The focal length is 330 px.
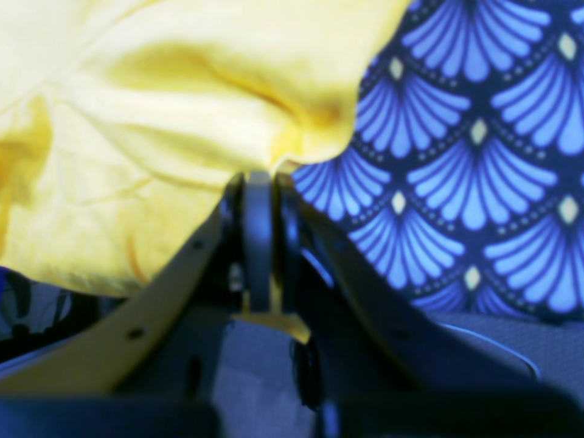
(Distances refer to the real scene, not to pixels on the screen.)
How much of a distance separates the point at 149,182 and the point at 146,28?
0.209 ft

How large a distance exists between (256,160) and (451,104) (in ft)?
0.199

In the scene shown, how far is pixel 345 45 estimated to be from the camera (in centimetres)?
10.5

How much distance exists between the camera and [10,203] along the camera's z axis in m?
0.182

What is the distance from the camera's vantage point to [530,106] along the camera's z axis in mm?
89

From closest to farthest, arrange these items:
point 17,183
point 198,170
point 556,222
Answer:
point 556,222 < point 198,170 < point 17,183

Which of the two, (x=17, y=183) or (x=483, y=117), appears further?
(x=17, y=183)

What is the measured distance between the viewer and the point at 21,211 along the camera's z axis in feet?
0.593

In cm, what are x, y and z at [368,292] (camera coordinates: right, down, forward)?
(1.6, 1.5, 7.1)

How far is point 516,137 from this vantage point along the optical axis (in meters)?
0.091

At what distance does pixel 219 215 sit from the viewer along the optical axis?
0.092m

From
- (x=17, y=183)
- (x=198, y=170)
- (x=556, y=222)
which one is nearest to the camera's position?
(x=556, y=222)

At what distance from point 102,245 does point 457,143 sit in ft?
0.508

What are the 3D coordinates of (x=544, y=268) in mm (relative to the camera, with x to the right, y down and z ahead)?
(66, 13, 90)

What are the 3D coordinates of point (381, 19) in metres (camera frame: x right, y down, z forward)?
(0.027, -0.060, 0.101)

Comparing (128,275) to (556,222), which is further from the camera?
(128,275)

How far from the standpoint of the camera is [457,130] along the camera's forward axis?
96mm

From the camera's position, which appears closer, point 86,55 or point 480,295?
point 480,295

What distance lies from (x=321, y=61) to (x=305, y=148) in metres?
0.028

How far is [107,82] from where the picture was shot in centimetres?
14.1

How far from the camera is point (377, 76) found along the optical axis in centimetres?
10.3
